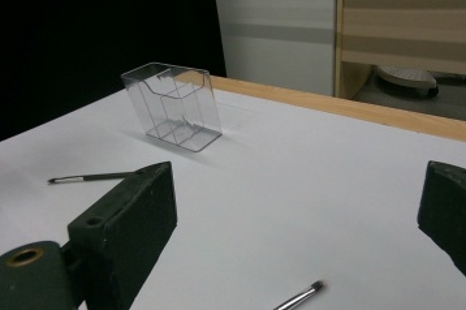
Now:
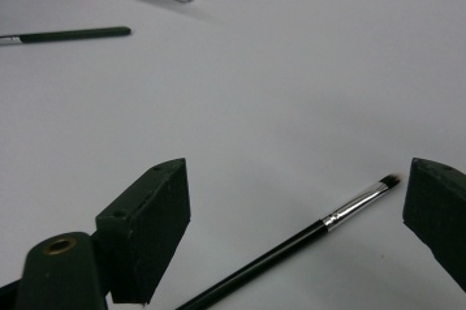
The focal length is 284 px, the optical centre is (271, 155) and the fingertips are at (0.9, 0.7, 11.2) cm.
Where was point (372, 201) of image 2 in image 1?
[305, 299]
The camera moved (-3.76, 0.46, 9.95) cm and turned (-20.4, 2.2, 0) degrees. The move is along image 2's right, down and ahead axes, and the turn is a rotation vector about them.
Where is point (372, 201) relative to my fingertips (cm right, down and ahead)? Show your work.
Match in image 1: (305, 299)
Lens distortion: small
Without the rotation = (305, 299) rotated by (20.4, -2.2, 0) degrees = (291, 187)
Shift in x = 291 − 372 = -81 px
Pixels from centre = 291 − 271 = 20 px
Depth = (focal length × move right − pixels from centre × move ahead) ÷ shift = (284 × (-3.76) − 20 × 9.95) ÷ (-81) = (-1067.84 − 199) ÷ (-81) = -1266.84 ÷ (-81) = 15.6 cm
Right of the camera = (x − centre x) × depth ÷ focal length = (372 − 271) × 15.6 ÷ 284 = 5.5 cm
Down from the camera = (y − centre y) × depth ÷ focal length = (201 − 155) × 15.6 ÷ 284 = 2.5 cm
From the fingertips = (right, down, depth) − fingertips = (5.5, 2.5, 15.6) − (0.9, 0.7, 11.2) = (4.6, 1.8, 4.4) cm
Between the fingers? no
